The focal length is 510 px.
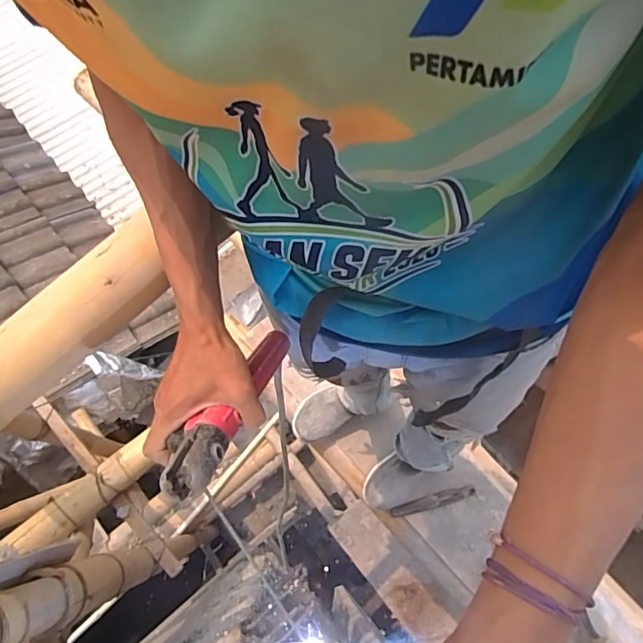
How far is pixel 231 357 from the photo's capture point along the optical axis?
430mm

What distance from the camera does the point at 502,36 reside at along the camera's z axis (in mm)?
165

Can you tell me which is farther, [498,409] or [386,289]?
[498,409]

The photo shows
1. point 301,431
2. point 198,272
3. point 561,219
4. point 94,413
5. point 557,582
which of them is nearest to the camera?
point 557,582

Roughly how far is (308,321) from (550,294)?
0.587ft

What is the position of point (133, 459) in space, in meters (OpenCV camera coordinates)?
(-0.505, 0.373, 1.300)

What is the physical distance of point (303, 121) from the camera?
22.3 centimetres

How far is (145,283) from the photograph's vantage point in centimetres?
45.2

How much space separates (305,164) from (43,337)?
306 millimetres

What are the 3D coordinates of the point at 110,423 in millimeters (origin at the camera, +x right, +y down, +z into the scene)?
(-1111, 543, 2552)

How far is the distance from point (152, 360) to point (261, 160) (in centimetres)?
263.1

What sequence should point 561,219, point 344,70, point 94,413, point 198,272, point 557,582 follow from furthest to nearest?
point 94,413 → point 198,272 → point 561,219 → point 557,582 → point 344,70

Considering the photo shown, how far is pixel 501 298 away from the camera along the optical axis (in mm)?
354

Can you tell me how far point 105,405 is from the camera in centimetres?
250.3

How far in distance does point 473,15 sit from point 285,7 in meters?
0.057

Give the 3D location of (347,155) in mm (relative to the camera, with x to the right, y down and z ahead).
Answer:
(10, -72, 240)

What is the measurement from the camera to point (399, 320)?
16.65 inches

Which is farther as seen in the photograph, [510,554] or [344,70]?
[510,554]

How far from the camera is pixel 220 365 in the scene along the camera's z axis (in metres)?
0.425

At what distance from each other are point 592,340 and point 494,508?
1.177 metres

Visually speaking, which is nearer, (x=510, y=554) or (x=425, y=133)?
(x=425, y=133)

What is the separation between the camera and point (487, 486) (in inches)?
52.09

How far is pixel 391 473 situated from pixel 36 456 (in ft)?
6.717
